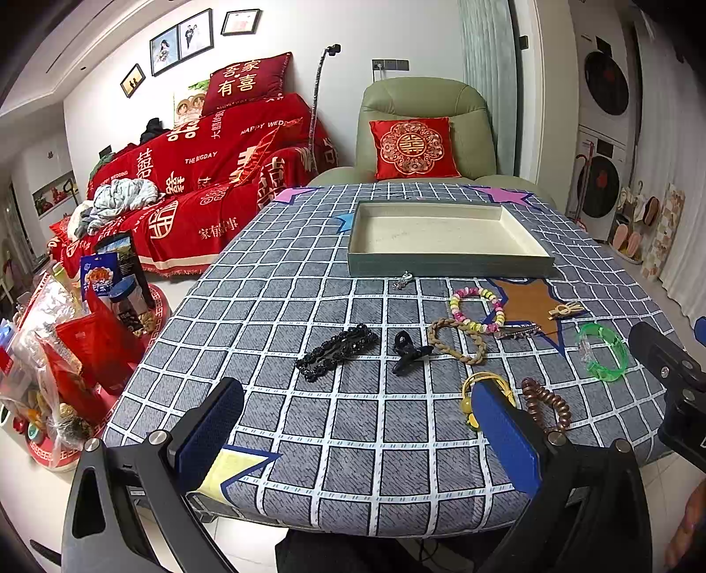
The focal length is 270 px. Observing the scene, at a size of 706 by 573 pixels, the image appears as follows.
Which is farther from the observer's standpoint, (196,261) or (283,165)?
(196,261)

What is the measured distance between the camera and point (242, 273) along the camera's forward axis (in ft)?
1.272

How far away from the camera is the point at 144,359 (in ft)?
0.830

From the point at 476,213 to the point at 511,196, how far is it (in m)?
0.272

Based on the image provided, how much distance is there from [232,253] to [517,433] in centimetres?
47.9

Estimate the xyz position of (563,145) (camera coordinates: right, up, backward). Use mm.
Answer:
(1126, 852, -972)

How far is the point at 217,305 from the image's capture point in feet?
1.088

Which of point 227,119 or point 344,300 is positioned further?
point 227,119

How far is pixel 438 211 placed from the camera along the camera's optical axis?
0.493 meters

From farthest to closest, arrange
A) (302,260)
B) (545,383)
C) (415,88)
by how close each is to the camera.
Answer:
(415,88)
(302,260)
(545,383)

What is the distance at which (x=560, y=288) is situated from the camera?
0.307 meters

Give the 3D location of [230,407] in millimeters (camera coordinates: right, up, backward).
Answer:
(-48, -41, -91)

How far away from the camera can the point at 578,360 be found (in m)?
0.214

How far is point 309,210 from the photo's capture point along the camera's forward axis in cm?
57.8

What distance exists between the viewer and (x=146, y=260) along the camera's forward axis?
1331 mm

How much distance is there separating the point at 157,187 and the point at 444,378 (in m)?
2.323

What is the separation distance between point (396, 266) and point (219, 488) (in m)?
0.306
